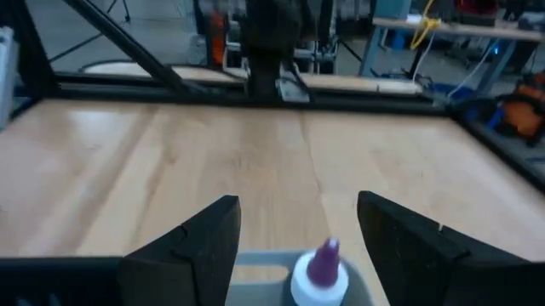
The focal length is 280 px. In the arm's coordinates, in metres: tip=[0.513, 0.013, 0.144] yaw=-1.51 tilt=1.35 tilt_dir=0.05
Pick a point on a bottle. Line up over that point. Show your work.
Bottle: pixel (318, 288)
Going straight down, the gripper lands at: (288, 275)
Offset right in the picture ≈ 0.015 m
Offset up in the picture ≈ -0.007 m
Picture right, in the arm's axes = (cos(yaw), sin(yaw)) = (cos(-1.51), sin(-1.51)) = (0.061, -0.998)
Picture up, in the arm's axes = (-sin(yaw), cos(yaw)) = (0.998, 0.061)
Move = offset right · picture right + offset up · picture up = 0.015 · (0.061, -0.998) + (-0.007) · (0.998, 0.061) = (-0.006, -0.015) m
New position = tip + move = (0.513, 0.013) + (-0.006, -0.015) = (0.507, -0.002) m
Distance to move = √((-0.006)² + (-0.015)²) = 0.016 m
Lined up already (within 0.02 m)? 0.016 < 0.02, so yes
